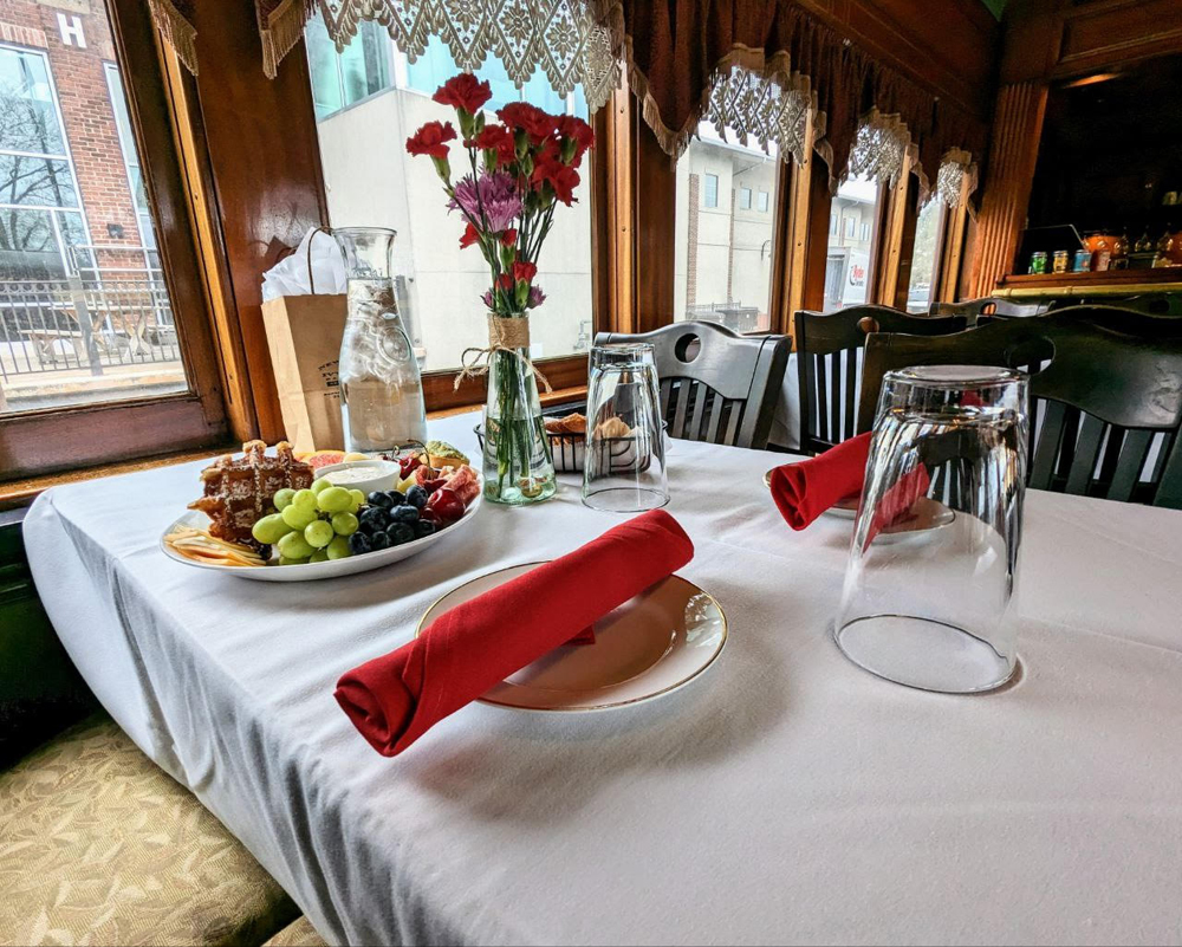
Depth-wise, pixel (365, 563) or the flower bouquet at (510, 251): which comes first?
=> Pixel (365, 563).
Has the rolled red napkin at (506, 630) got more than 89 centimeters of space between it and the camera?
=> Nope.
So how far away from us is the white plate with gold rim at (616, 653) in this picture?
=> 39.1 centimeters.
